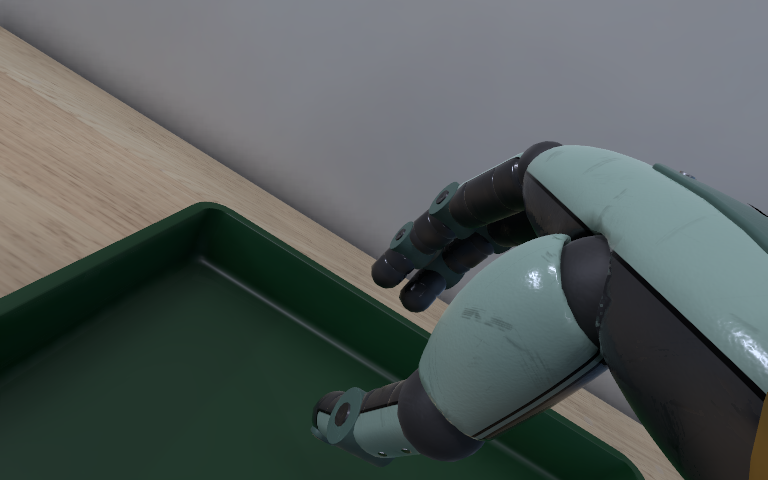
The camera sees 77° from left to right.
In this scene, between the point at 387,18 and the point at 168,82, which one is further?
the point at 168,82

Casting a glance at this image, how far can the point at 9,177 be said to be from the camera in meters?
0.345

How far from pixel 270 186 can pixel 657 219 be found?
1.549 feet

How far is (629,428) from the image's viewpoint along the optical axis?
480 millimetres

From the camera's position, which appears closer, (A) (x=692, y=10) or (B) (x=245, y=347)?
(B) (x=245, y=347)

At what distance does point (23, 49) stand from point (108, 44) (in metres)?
0.090

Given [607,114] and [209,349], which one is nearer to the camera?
[209,349]

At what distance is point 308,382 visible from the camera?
0.323 meters

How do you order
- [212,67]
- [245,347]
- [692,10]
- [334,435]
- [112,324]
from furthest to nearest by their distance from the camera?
[212,67]
[692,10]
[245,347]
[112,324]
[334,435]

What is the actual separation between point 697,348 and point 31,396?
0.278 m

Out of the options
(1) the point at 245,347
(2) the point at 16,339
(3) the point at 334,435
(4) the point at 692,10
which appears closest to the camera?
(3) the point at 334,435

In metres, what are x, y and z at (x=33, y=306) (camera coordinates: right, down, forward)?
(-0.162, 0.031, 0.223)

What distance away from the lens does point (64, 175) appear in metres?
0.375

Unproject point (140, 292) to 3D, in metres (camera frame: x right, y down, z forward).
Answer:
(-0.158, 0.034, 0.313)

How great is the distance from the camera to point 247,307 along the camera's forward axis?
0.352 meters

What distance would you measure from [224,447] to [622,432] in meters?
0.387

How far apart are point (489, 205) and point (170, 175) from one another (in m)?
0.390

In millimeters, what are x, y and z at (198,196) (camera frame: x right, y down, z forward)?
(-169, -40, 440)

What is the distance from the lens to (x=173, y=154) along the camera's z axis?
1.568ft

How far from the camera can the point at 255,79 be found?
47.2 centimetres

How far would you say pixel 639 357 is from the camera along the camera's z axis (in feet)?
0.200

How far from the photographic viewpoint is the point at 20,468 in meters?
0.207

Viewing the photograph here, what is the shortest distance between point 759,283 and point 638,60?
39.7 cm
